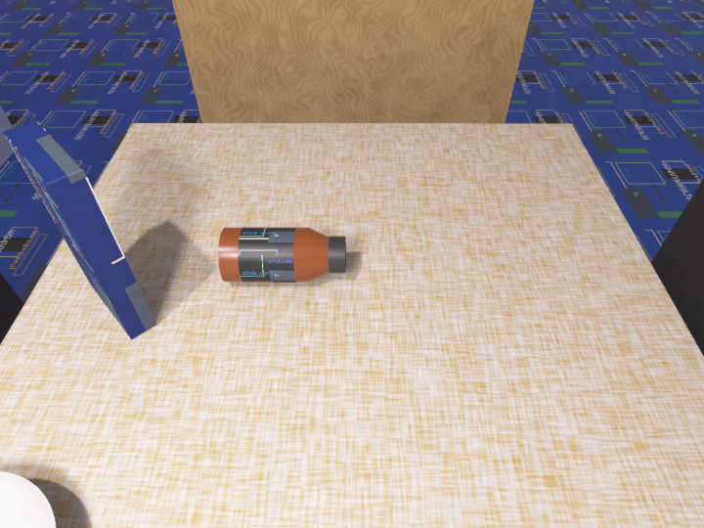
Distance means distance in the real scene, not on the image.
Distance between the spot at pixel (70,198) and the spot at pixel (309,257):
0.164m
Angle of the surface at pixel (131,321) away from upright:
0 deg
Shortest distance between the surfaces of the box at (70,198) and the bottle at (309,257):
0.057m
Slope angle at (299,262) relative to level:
61 deg
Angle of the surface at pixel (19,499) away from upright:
43 deg
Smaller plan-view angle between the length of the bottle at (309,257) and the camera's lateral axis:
0 deg
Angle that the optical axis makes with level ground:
46 deg
